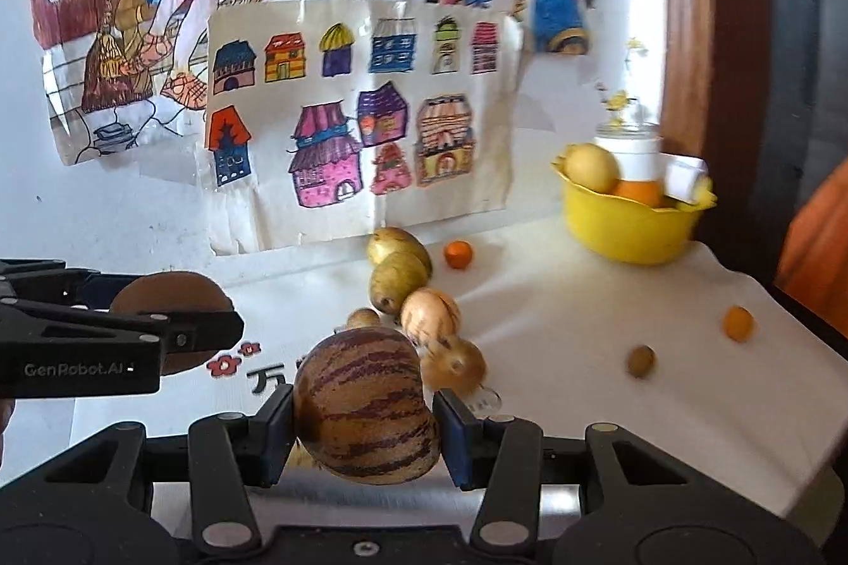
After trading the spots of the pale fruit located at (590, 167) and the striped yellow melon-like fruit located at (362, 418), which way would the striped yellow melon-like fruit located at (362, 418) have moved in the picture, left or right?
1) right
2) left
1
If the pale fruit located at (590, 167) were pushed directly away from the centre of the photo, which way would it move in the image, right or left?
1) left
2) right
2
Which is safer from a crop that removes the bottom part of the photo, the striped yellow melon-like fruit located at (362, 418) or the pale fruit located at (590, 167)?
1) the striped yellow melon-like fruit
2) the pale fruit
2
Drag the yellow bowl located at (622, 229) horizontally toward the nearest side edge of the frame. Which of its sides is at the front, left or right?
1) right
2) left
1
